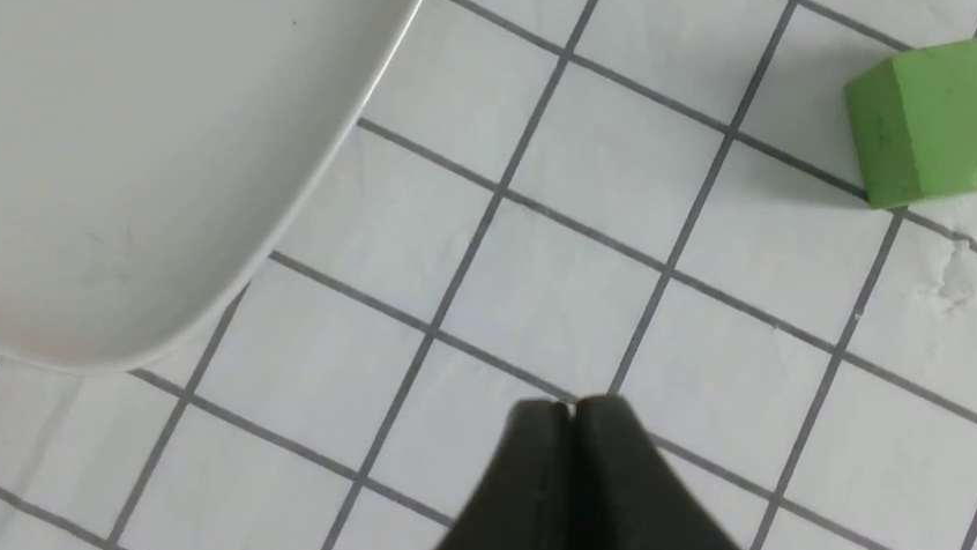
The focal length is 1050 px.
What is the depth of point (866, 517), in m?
0.264
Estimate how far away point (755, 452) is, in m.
0.265
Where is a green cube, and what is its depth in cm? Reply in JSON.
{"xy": [959, 116], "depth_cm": 24.1}
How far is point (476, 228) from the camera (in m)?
0.272
